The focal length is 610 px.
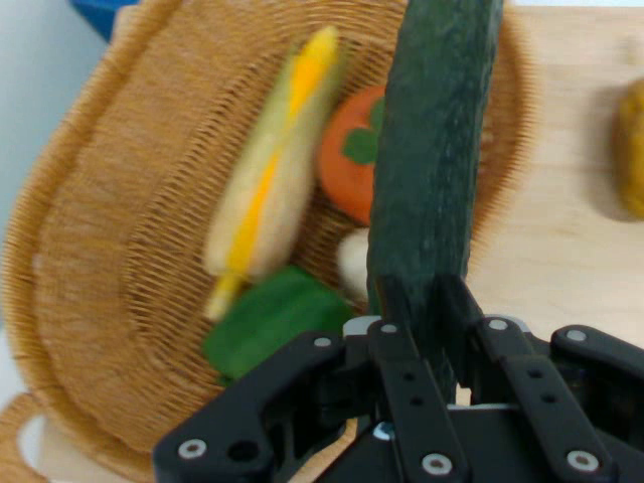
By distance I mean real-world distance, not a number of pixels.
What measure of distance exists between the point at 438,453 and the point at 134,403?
335 millimetres

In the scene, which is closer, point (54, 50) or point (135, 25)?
point (135, 25)

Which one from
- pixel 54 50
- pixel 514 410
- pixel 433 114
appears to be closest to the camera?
pixel 514 410

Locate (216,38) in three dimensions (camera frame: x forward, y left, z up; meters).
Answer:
(0.435, 0.075, 0.144)

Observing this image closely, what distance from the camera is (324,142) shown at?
366 millimetres

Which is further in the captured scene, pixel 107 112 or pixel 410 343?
pixel 107 112

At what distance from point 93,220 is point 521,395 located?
36.8 cm

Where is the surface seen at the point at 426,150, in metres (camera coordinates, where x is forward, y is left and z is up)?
(0.192, -0.033, 0.029)

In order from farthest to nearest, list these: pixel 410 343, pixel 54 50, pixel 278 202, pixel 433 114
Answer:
1. pixel 54 50
2. pixel 278 202
3. pixel 433 114
4. pixel 410 343

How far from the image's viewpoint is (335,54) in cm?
41.5

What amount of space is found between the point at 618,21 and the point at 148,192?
0.349 metres

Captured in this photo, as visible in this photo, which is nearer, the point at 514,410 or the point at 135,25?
the point at 514,410

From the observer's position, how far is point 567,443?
0.320 feet

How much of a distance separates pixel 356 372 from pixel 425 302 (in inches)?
2.10

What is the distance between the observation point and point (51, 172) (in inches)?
15.22

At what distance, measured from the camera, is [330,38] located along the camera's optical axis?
1.365ft

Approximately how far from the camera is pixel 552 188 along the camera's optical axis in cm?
40.5

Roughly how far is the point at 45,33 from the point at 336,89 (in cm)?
37.3

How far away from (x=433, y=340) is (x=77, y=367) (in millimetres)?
283

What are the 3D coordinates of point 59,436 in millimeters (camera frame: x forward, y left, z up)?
(410, 175, -131)

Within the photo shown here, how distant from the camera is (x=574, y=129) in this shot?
0.411 meters

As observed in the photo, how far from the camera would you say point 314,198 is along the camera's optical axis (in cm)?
42.1

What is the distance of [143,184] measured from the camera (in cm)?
43.7
